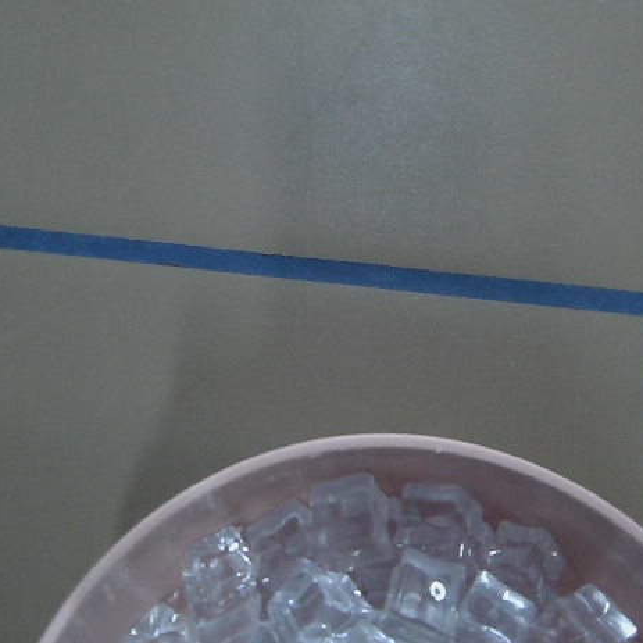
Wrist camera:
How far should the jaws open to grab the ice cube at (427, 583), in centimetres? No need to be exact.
2 cm.

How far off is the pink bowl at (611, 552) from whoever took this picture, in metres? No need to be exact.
0.18 m.

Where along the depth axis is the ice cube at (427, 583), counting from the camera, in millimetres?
201 mm.

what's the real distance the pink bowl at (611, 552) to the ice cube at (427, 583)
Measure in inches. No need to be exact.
2 in.

